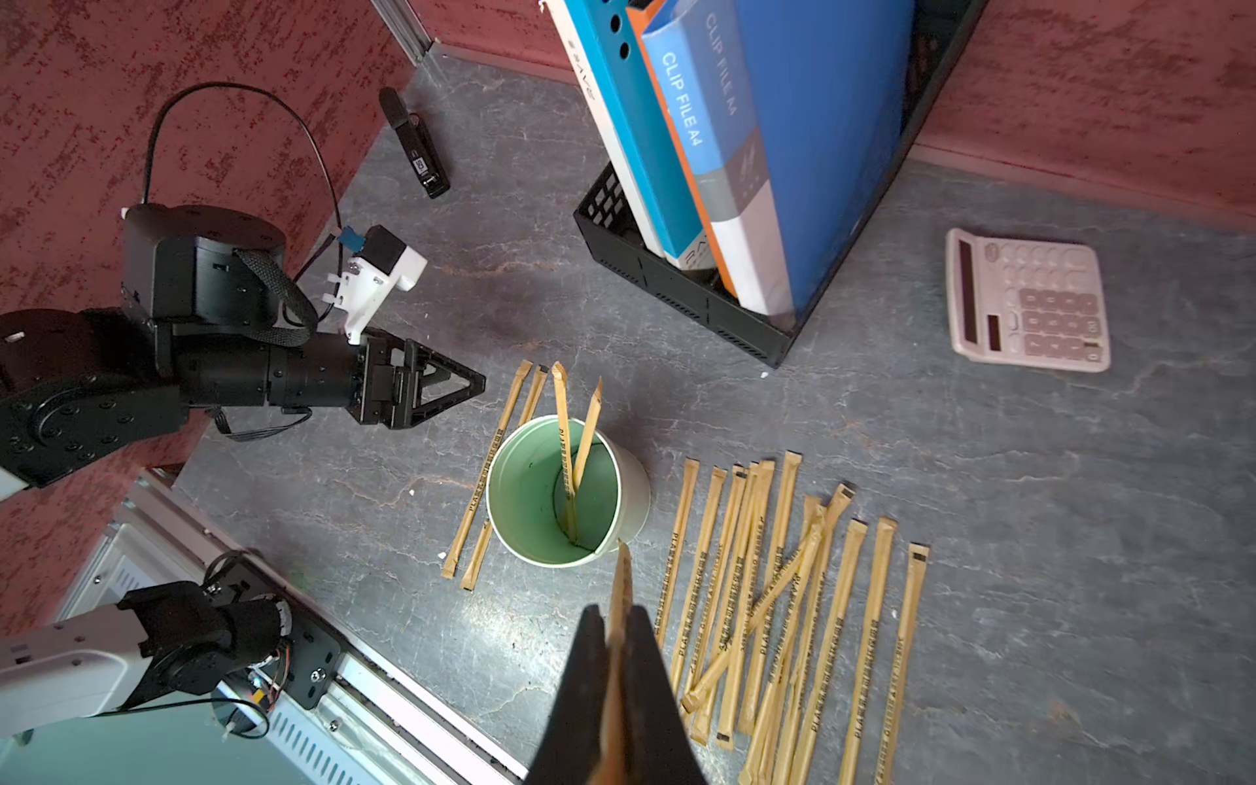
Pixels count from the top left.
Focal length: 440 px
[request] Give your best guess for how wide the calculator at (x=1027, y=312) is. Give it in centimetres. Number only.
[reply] 14.5
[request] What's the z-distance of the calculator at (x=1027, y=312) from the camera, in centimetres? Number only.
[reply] 41.4
